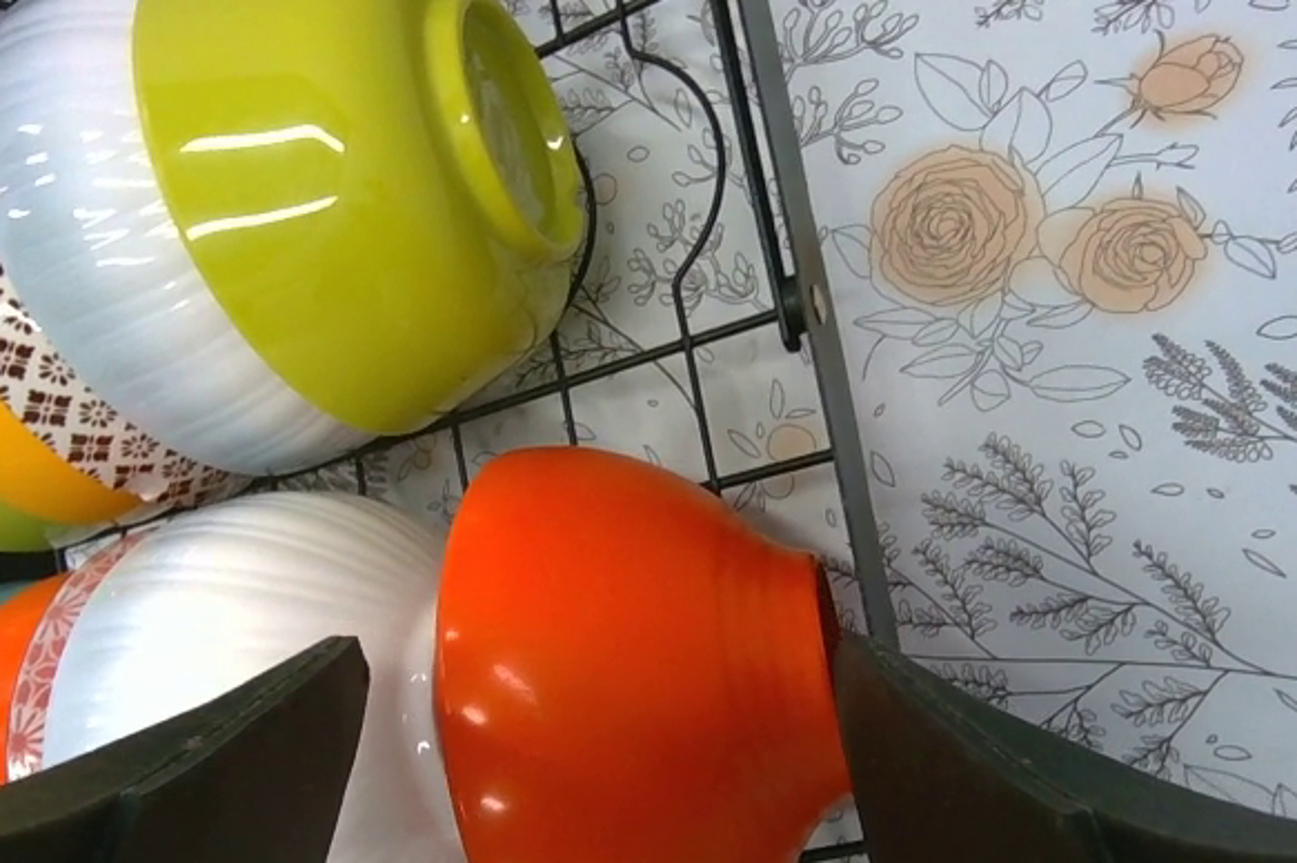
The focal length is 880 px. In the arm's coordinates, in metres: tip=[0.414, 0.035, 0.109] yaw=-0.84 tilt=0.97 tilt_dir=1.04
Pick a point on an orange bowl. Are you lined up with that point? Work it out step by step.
Orange bowl: pixel (628, 735)
Going straight down, the gripper lands at: (597, 656)
Offset right in the image ≈ 0.011 m
Offset up in the image ≈ -0.011 m
Image right, in the arm's axes = (cos(yaw), sin(yaw)) = (cos(-0.84), sin(-0.84)) = (0.667, -0.745)
Image up, in the arm's axes = (-sin(yaw), cos(yaw)) = (0.745, 0.667)
Move = offset right × image right + offset up × image up = 0.011 × (0.667, -0.745) + (-0.011) × (0.745, 0.667) = (-0.001, -0.016) m
Goal = tip + move = (0.414, 0.035) + (-0.001, -0.016) = (0.413, 0.019) m
Distance to move = √((-0.001)² + (-0.016)²) = 0.016 m
Lined up (within 0.02 m)? 0.016 < 0.02, so yes
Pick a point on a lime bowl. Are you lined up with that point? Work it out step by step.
Lime bowl: pixel (339, 223)
Going straight down, the gripper lands at: (597, 656)
Offset right in the image ≈ -0.048 m
Offset up in the image ≈ 0.078 m
Image right, in the arm's axes = (cos(yaw), sin(yaw)) = (cos(-0.84), sin(-0.84)) = (0.667, -0.745)
Image up, in the arm's axes = (-sin(yaw), cos(yaw)) = (0.745, 0.667)
Move = offset right × image right + offset up × image up = -0.048 × (0.667, -0.745) + 0.078 × (0.745, 0.667) = (0.026, 0.088) m
Goal = tip + move = (0.414, 0.035) + (0.026, 0.088) = (0.440, 0.123) m
Distance to move = √(0.026² + 0.088²) = 0.092 m
Lined up (within 0.02 m)? 0.092 ≥ 0.02, so no
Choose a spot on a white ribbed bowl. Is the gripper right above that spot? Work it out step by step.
White ribbed bowl: pixel (250, 590)
Going straight down, the gripper lands at: (597, 656)
Offset right in the image ≈ -0.066 m
Offset up in the image ≈ 0.010 m
Image right, in the arm's axes = (cos(yaw), sin(yaw)) = (cos(-0.84), sin(-0.84)) = (0.667, -0.745)
Image up, in the arm's axes = (-sin(yaw), cos(yaw)) = (0.745, 0.667)
Move = offset right × image right + offset up × image up = -0.066 × (0.667, -0.745) + 0.010 × (0.745, 0.667) = (-0.037, 0.056) m
Goal = tip + move = (0.414, 0.035) + (-0.037, 0.056) = (0.377, 0.091) m
Distance to move = √((-0.037)² + 0.056²) = 0.067 m
Lined up (within 0.02 m)? 0.067 ≥ 0.02, so no
